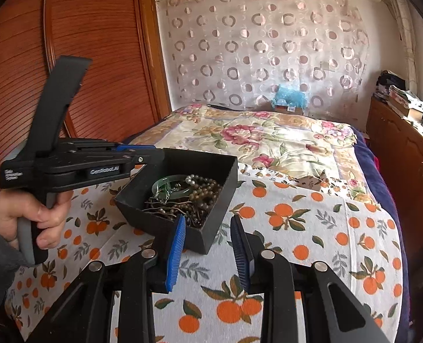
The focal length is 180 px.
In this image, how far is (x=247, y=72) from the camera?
5.611 feet

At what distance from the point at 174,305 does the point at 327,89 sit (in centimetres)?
206.3

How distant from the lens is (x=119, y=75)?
0.91m

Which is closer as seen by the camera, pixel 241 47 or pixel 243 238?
pixel 243 238

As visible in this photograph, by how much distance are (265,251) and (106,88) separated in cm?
113.9

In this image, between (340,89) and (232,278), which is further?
(340,89)

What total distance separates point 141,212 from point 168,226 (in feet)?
0.12

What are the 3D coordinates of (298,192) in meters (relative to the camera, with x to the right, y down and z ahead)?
(0.135, 0.033, 0.250)

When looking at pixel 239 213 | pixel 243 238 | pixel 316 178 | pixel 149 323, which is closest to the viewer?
pixel 149 323

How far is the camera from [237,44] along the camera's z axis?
1.54 m

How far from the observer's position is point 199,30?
5.097 feet

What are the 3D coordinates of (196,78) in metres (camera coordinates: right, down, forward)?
(-0.185, -1.132, 1.959)

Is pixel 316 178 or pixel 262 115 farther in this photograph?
pixel 262 115

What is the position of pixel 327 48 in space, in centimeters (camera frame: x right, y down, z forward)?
(116.7, -124.7, 117.1)

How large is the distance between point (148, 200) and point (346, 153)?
103.4cm

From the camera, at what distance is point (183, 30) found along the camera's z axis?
158.8cm

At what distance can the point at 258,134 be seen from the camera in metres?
1.04

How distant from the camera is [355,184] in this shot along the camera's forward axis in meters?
0.60

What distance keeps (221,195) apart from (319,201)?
6.12 inches

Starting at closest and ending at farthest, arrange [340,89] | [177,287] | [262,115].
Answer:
[177,287], [262,115], [340,89]

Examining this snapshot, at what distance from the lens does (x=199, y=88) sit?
202.3 centimetres

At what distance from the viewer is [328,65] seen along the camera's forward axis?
127.9 centimetres

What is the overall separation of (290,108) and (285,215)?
1.66m
